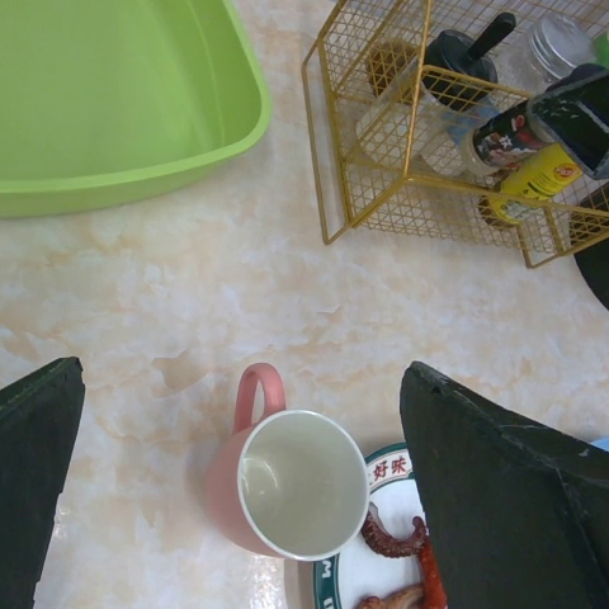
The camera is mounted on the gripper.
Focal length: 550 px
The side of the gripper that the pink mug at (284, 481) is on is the right.
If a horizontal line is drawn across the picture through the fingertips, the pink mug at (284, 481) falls below it.
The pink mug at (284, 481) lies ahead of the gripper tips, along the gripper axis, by 2.8 in.
